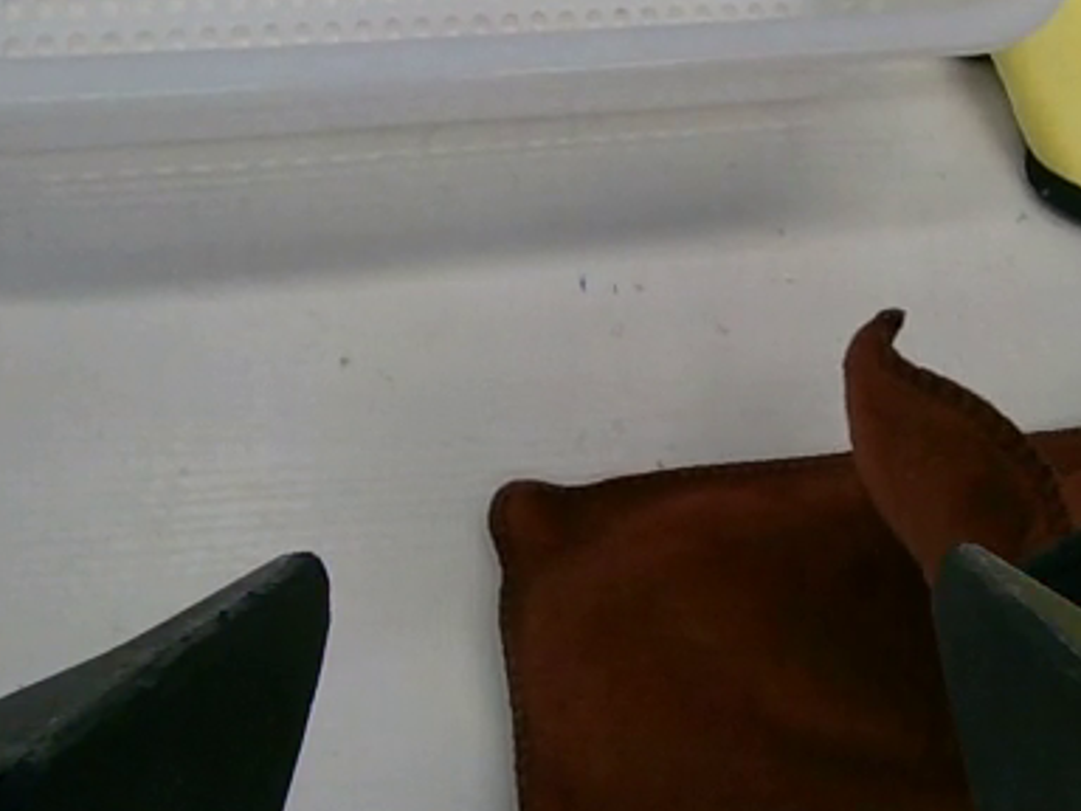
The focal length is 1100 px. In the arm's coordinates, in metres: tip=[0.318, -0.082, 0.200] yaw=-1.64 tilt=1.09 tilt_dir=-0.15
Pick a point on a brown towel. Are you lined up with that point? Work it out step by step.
Brown towel: at (722, 657)
Where the gripper would land if it went straight down: (558, 613)
Gap right in the picture ≈ 0.050 m
Gap up in the picture ≈ -0.013 m
Picture right, in the arm's axes = (cos(yaw), sin(yaw)) = (cos(-1.64), sin(-1.64)) = (-0.069, -0.998)
Picture up, in the arm's axes = (-sin(yaw), cos(yaw)) = (0.998, -0.069)
Move = gap right × picture right + gap up × picture up = 0.050 × (-0.069, -0.998) + (-0.013) × (0.998, -0.069) = (-0.016, -0.049) m
New position = tip + move = (0.318, -0.082) + (-0.016, -0.049) = (0.302, -0.131) m
Distance to move = √((-0.016)² + (-0.049)²) = 0.052 m
Lined up (within 0.02 m)? 0.052 ≥ 0.02, so no
